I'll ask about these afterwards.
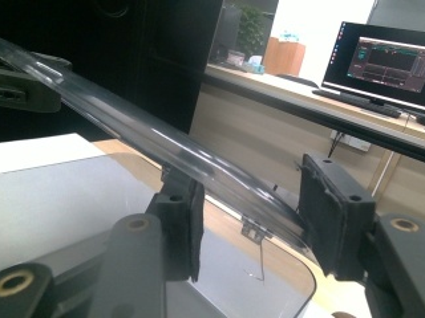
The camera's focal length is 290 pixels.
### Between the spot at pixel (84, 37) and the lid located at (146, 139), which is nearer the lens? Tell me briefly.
The lid located at (146, 139) is closest.

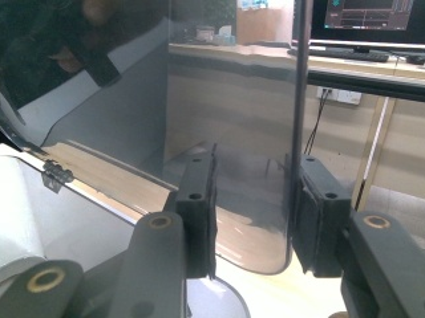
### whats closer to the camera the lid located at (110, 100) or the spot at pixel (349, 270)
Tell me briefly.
I'd say the spot at pixel (349, 270).

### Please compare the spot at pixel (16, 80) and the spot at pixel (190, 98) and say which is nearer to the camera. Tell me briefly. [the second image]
The spot at pixel (190, 98) sits closer.

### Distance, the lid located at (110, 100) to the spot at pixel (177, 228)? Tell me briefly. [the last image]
Estimated: 0.105 m.

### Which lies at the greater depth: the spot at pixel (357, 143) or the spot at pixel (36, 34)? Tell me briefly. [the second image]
The spot at pixel (357, 143), I'd say.

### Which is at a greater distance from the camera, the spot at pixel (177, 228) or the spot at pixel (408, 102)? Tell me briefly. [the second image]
The spot at pixel (408, 102) is more distant.

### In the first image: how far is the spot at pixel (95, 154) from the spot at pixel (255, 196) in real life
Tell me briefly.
~0.476 m

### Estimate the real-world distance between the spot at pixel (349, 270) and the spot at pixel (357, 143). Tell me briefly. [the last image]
Best guess: 1.254 m.

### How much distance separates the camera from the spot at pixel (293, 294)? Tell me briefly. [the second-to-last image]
0.211 m or so.

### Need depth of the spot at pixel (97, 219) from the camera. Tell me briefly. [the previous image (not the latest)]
Depth: 0.325 m.

